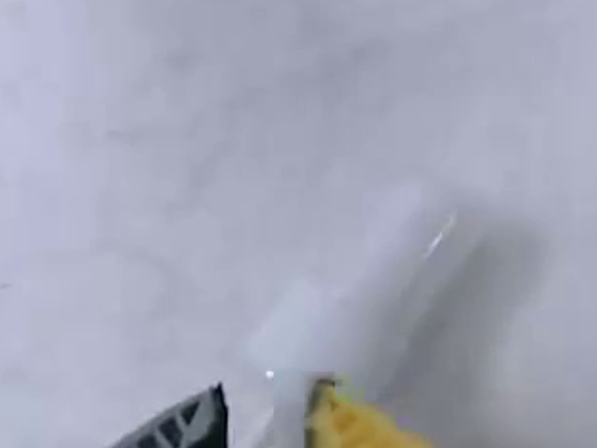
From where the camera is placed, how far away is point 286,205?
15.3 cm

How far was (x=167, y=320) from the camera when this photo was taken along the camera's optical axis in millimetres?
164

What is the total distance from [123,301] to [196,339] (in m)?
0.017

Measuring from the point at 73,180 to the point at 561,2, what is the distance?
96mm

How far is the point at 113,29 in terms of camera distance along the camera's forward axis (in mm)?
163

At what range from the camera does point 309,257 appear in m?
0.152

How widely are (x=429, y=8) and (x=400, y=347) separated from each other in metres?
0.057

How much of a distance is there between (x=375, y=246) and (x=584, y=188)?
0.035 m

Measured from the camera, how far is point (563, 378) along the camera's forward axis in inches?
5.41

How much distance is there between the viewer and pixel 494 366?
5.57 inches

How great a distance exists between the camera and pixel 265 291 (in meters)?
0.155

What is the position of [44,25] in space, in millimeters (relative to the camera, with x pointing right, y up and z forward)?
(-50, 39, 169)

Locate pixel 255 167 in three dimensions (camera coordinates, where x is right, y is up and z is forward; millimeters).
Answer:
(-8, 10, 154)

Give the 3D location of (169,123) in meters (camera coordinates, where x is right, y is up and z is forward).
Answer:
(-0.024, 0.019, 0.160)

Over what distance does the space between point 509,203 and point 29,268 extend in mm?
96

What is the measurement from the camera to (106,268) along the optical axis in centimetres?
16.8

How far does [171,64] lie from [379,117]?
42 mm

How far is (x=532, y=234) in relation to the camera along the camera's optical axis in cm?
13.7
